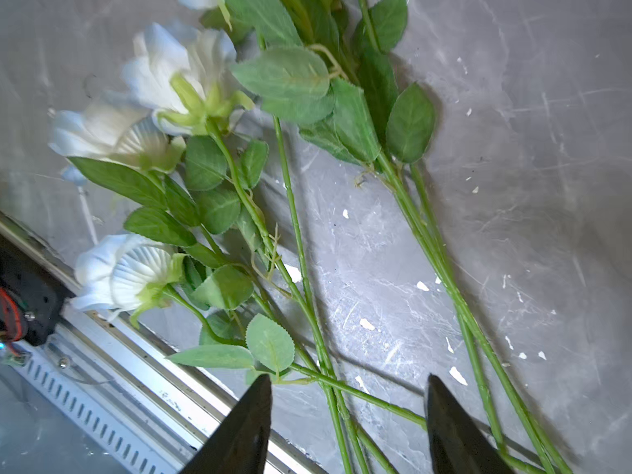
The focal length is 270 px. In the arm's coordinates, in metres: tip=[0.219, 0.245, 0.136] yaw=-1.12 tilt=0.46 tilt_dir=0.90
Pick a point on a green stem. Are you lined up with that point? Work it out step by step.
Green stem: at (417, 177)
Where the gripper would land: (378, 290)
Offset right in the image ≈ 0.029 m
Offset up in the image ≈ 0.083 m
Image right, in the arm's axes = (cos(yaw), sin(yaw)) = (cos(-1.12), sin(-1.12)) = (0.436, -0.900)
Image up, in the arm's axes = (-sin(yaw), cos(yaw)) = (0.900, 0.436)
Move = offset right × image right + offset up × image up = 0.029 × (0.436, -0.900) + 0.083 × (0.900, 0.436) = (0.087, 0.010) m
Goal = tip + move = (0.219, 0.245) + (0.087, 0.010) = (0.306, 0.255) m
Length of the move = √(0.087² + 0.010²) = 0.088 m
Lined up (within 0.02 m)? 0.088 ≥ 0.02, so no
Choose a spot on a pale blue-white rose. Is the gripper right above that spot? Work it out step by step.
Pale blue-white rose: at (112, 133)
Where the gripper would land: (378, 290)
Offset right in the image ≈ -0.181 m
Offset up in the image ≈ 0.110 m
Image right, in the arm's axes = (cos(yaw), sin(yaw)) = (cos(-1.12), sin(-1.12)) = (0.436, -0.900)
Image up, in the arm's axes = (-sin(yaw), cos(yaw)) = (0.900, 0.436)
Move = offset right × image right + offset up × image up = -0.181 × (0.436, -0.900) + 0.110 × (0.900, 0.436) = (0.020, 0.211) m
Goal = tip + move = (0.219, 0.245) + (0.020, 0.211) = (0.239, 0.456) m
Length of the move = √(0.020² + 0.211²) = 0.212 m
Lined up (within 0.02 m)? 0.212 ≥ 0.02, so no
